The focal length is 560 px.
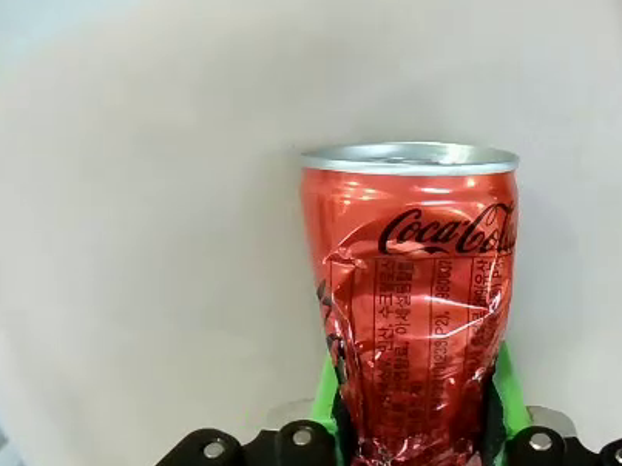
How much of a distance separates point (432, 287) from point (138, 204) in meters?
0.094

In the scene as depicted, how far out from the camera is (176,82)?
15.4 cm

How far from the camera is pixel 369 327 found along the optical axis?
118mm

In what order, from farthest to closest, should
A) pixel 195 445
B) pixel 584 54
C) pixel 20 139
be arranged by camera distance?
pixel 20 139, pixel 584 54, pixel 195 445

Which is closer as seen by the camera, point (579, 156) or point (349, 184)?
point (349, 184)

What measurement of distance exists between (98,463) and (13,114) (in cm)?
12.5

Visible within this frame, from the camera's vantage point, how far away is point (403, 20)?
0.476 feet

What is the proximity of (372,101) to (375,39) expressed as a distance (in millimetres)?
17

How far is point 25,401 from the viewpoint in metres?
0.183

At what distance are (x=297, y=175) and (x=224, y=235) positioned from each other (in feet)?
0.091

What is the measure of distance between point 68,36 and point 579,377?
0.635ft

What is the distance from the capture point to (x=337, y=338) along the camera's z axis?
123 mm

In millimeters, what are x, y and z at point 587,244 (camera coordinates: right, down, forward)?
(82, 3, 153)

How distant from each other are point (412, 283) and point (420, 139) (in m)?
0.053

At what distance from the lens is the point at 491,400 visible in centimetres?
12.4

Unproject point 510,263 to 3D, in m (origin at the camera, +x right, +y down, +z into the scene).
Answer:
(0.044, 0.007, 0.117)

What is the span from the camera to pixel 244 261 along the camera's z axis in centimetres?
16.3

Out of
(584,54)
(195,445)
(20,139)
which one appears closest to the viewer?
(195,445)

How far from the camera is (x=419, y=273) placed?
113mm

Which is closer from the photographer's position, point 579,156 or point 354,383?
point 354,383

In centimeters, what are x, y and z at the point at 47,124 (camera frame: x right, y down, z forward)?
(-8.3, -3.4, 16.1)

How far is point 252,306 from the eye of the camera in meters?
0.166
